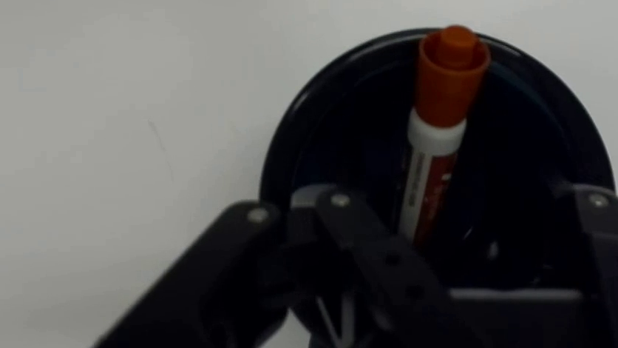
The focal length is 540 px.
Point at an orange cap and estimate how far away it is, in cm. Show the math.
Location: (453, 52)
Edges: (447, 127), (457, 25)
Span in the image = sqrt((457 - 447)**2 + (127 - 25)**2) = 102 px
Actual span ~ 2.7 cm
Depth = focal length * actual span / span in the image = 540 * 2.7 / 102 = 14.3 cm
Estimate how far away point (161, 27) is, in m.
0.243
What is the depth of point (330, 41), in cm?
24.6
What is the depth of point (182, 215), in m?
0.242
